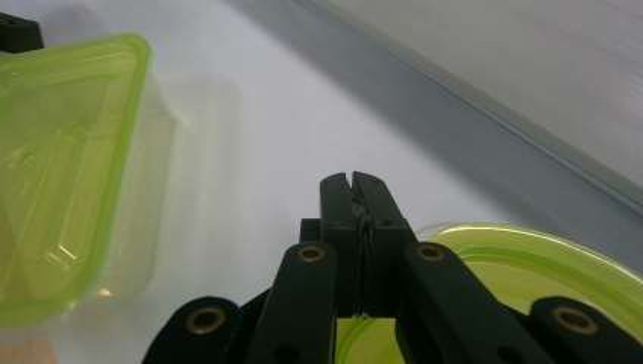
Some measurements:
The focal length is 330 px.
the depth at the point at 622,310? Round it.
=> It's roughly 11 cm from the lens.
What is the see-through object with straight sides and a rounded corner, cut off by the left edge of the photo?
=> It is a plastic container with a green top.
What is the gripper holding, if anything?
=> It doesn't appear to be holding anything, as its fingertips are closed together.
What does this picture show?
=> A black robot gripper is above a pale surface, with a clear container with a green top at the left and a round, see-through green object at the lower right.
